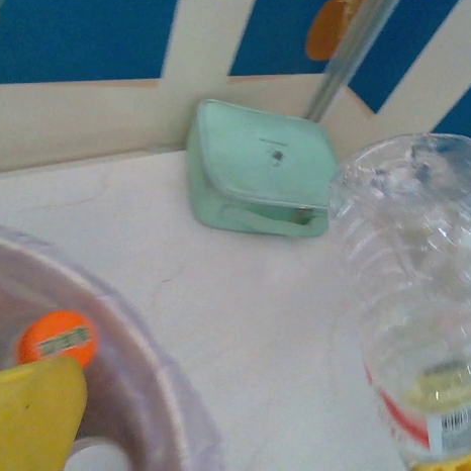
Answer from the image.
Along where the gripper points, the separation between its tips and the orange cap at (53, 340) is 7 cm.
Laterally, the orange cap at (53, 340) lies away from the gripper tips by 10 cm to the left.
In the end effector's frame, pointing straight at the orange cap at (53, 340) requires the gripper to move down.
